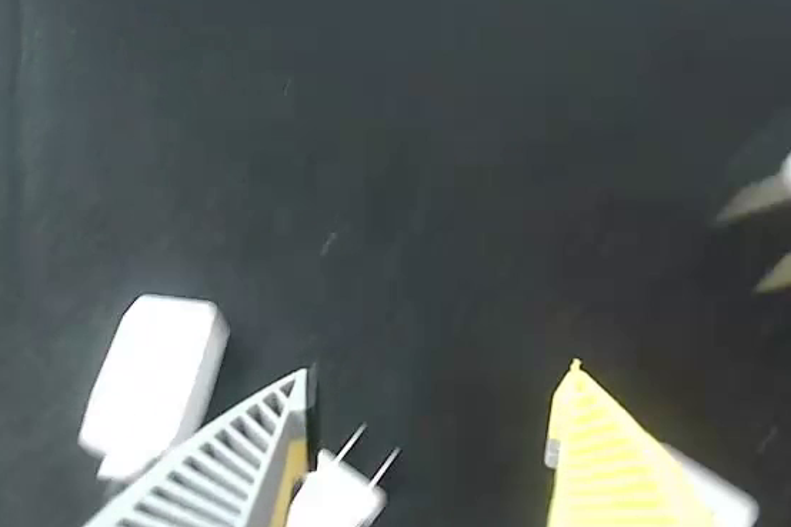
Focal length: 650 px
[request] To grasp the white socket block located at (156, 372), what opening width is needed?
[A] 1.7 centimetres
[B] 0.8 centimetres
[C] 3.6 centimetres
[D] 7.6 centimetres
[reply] C
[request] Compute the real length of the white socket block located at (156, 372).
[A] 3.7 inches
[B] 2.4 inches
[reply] B
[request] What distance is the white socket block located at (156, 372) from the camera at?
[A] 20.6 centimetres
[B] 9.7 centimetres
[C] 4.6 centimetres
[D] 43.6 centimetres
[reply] A
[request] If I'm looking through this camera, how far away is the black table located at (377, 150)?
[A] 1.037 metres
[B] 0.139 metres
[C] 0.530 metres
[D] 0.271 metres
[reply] D
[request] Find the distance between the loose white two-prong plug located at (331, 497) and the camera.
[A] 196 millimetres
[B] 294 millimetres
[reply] A
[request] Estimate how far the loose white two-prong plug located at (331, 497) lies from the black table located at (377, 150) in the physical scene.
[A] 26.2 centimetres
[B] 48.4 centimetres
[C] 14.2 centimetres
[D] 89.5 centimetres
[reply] C
